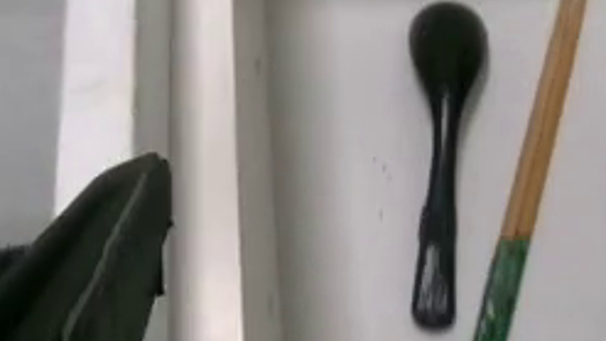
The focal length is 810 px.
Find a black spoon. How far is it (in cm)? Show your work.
Pixel: (447, 25)
Edge pixels: (448, 3), (448, 325)
Apparent size = 325 - 3 = 322 px
Actual size ~ 15.3 cm
Distance = focal length * actual size / apparent size = 810 * 15.3 / 322 = 38.5 cm
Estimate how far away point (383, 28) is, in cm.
40.2
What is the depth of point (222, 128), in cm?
23.9
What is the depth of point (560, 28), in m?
0.40
